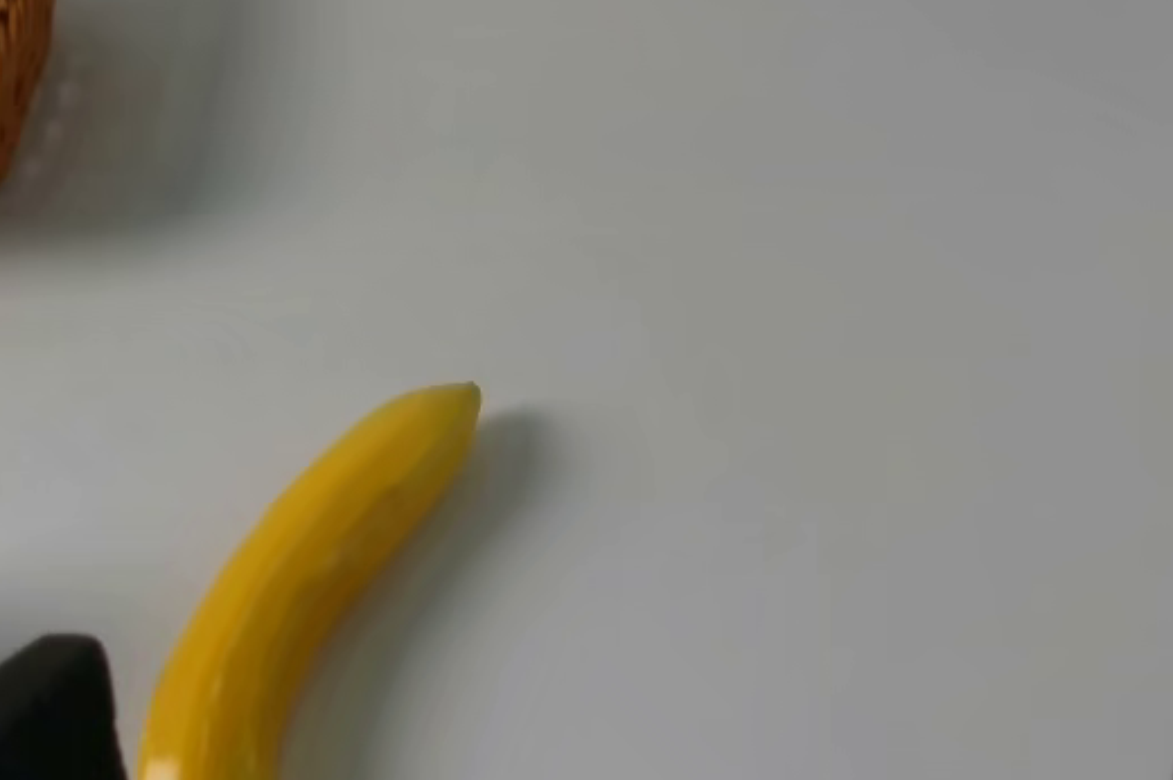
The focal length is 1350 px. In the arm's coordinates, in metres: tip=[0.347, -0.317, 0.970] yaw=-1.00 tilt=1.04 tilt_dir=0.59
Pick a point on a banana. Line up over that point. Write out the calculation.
Banana: pixel (303, 569)
Going straight down, the gripper lands: below the picture
Gap right in the picture ~ -0.097 m
Gap up in the picture ~ 0.134 m
Picture right, in the arm's axes = (cos(yaw), sin(yaw)) = (cos(-1.00), sin(-1.00)) = (0.540, -0.841)
Picture up, in the arm's axes = (-sin(yaw), cos(yaw)) = (0.841, 0.540)
Move = gap right * picture right + gap up * picture up = -0.097 * (0.540, -0.841) + 0.134 * (0.841, 0.540) = (0.060, 0.154) m
Goal = tip + move = (0.347, -0.317) + (0.060, 0.154) = (0.407, -0.163) m
Length of the move = sqrt(0.060**2 + 0.154**2) = 0.165 m
Already lined up (within 0.02 m)? 0.165 >= 0.02, so no
